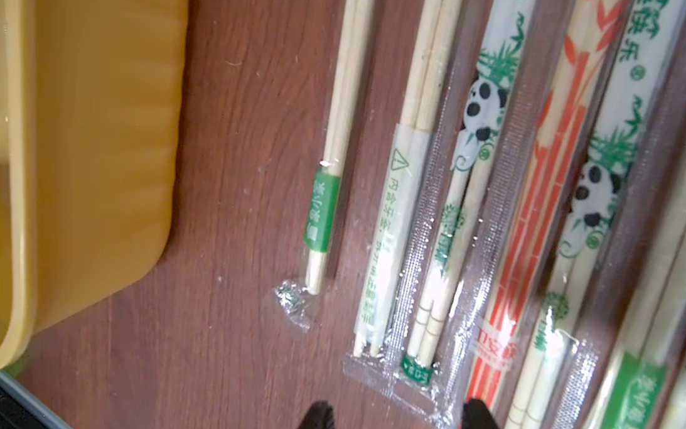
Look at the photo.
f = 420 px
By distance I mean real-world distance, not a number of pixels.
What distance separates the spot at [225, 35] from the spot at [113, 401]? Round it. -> 20 centimeters
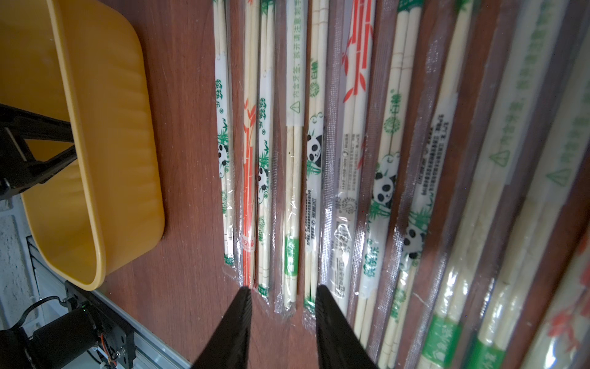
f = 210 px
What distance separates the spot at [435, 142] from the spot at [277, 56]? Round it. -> 10 centimeters
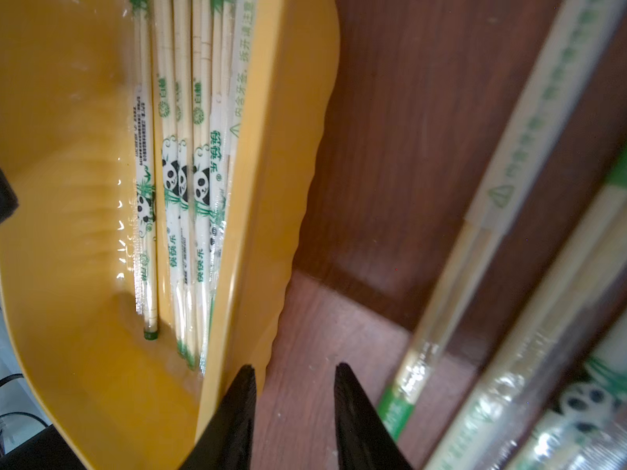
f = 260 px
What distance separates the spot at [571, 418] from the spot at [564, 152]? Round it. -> 8 centimeters
